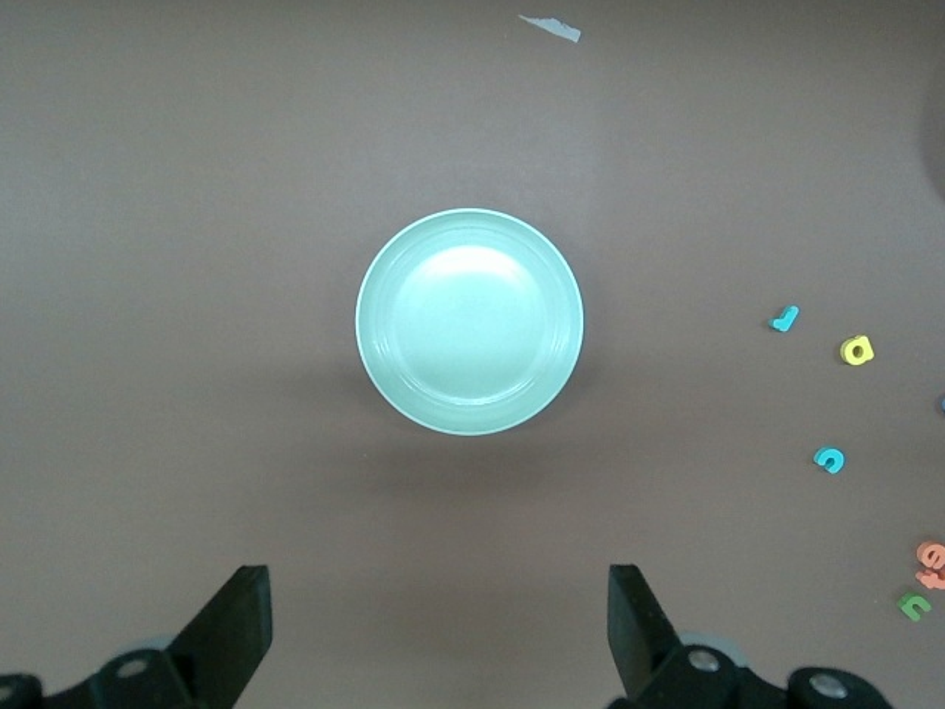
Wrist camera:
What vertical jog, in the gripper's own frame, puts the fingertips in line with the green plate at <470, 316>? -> 7.1 centimetres up
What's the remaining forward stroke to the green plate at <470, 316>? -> 35.8 centimetres
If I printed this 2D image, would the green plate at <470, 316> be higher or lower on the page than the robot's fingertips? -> higher
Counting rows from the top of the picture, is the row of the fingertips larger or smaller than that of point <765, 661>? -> smaller
